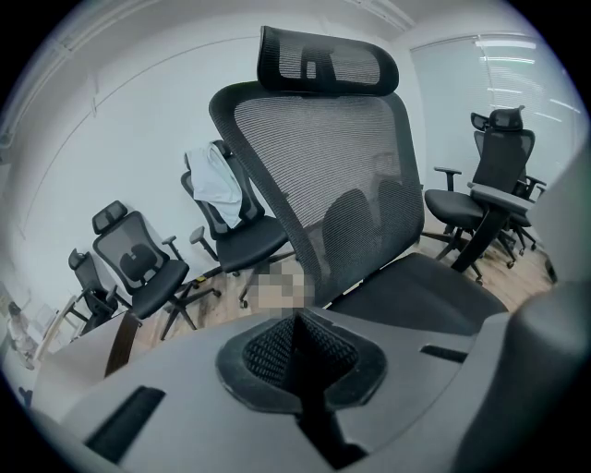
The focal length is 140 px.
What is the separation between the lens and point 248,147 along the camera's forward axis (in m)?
0.201

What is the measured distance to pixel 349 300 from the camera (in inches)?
15.33

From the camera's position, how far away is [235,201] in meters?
0.985

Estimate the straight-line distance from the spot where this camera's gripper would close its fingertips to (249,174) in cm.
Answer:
20.0

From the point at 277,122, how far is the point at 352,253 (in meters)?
0.308

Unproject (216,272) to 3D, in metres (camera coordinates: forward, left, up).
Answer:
(1.346, 0.842, -0.361)

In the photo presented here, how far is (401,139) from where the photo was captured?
28.7 cm

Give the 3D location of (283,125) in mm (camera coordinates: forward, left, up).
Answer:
(214, 22, 207)

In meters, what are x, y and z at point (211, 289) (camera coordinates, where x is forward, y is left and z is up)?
(1.079, 0.747, -0.454)

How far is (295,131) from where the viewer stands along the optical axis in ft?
0.727

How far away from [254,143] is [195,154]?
974 millimetres

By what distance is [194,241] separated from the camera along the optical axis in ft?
2.043

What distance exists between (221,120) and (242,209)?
92.9 cm

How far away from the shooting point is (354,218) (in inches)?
11.26

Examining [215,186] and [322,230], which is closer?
[322,230]

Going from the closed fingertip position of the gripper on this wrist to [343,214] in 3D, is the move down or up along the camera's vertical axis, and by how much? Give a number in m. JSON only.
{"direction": "up", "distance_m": 0.101}

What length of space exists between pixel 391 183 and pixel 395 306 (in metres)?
0.333

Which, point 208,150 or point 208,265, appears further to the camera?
point 208,265

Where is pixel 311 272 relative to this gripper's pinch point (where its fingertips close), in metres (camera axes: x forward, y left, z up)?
(0.153, -0.022, -0.014)

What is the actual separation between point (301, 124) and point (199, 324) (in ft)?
4.563

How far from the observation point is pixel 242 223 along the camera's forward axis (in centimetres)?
107.7

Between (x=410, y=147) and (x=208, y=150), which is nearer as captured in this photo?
(x=410, y=147)

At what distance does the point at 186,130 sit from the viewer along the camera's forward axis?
2.450ft

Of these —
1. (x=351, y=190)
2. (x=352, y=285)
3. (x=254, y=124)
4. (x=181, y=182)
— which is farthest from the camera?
(x=181, y=182)

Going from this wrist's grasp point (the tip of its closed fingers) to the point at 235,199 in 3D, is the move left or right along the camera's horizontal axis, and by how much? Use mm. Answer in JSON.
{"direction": "left", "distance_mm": 464}

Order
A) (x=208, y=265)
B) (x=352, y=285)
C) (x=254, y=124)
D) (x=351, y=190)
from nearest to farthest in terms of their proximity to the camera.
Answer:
(x=254, y=124)
(x=351, y=190)
(x=352, y=285)
(x=208, y=265)

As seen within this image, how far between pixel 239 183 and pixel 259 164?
2.995 feet
